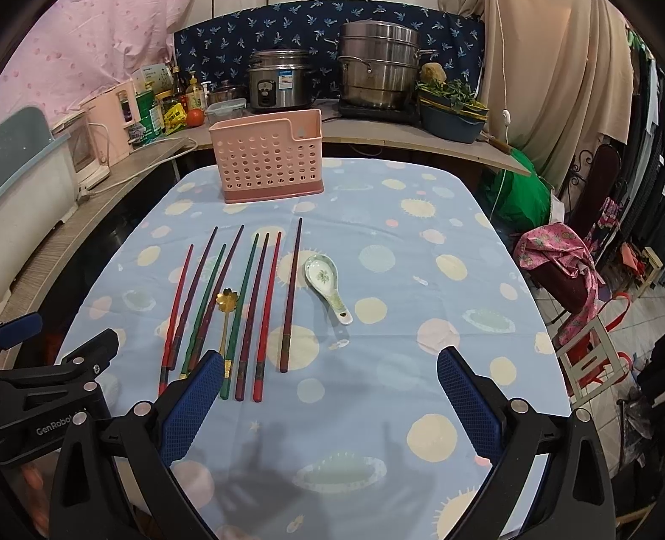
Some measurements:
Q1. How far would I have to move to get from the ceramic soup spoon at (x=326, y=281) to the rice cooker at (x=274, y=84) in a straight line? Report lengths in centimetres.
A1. I get 83 centimetres.

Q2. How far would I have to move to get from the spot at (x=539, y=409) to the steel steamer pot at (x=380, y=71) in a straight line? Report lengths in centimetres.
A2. I get 90 centimetres.

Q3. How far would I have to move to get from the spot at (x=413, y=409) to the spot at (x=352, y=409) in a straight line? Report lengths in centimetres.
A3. I get 6 centimetres.

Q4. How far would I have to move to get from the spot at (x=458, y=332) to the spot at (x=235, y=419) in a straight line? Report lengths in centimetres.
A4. I get 24 centimetres.

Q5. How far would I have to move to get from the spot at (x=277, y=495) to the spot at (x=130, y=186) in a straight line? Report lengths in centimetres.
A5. I get 61 centimetres.

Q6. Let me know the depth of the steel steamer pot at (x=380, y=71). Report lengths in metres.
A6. I'd estimate 0.64 metres.

